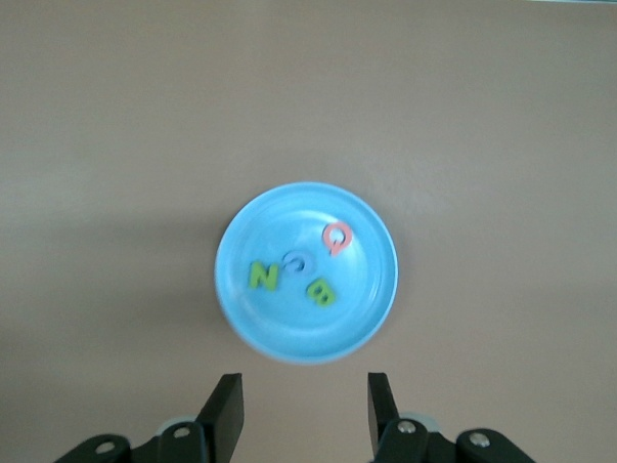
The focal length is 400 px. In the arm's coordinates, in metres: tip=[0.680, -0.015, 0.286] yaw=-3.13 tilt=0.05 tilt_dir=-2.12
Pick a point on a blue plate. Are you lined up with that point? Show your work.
Blue plate: at (305, 271)
Spot straight below the gripper: (311, 281)
Error right in the image ≈ -0.007 m
Error up in the image ≈ 0.011 m
Image right, in the arm's axes = (cos(yaw), sin(yaw)) = (cos(-3.13), sin(-3.13)) = (-1.000, -0.012)
Image up, in the arm's axes = (-sin(yaw), cos(yaw)) = (0.012, -1.000)
Move = error right * image right + error up * image up = -0.007 * (-1.000, -0.012) + 0.011 * (0.012, -1.000) = (0.007, -0.011) m
Goal = tip + move = (0.680, -0.015) + (0.007, -0.011) = (0.687, -0.026) m
Length of the move = sqrt(0.007^2 + (-0.011)^2) = 0.013 m
Lined up (within 0.02 m)? 0.013 < 0.02, so yes
